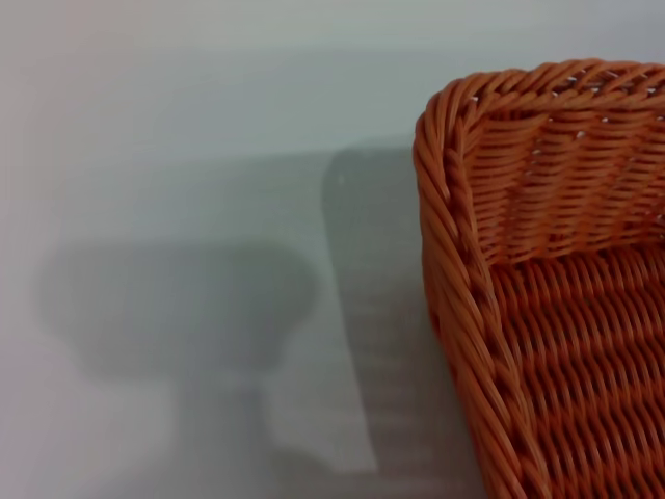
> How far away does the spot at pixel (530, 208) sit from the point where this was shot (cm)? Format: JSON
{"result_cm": 25.7}
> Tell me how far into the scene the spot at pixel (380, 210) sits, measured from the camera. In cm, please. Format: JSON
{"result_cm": 28.7}
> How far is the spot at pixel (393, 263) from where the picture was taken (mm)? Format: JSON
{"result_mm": 277}
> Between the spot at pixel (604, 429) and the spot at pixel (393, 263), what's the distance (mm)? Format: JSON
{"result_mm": 105}
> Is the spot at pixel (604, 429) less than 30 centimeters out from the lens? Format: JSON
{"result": true}
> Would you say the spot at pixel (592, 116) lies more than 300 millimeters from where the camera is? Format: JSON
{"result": false}
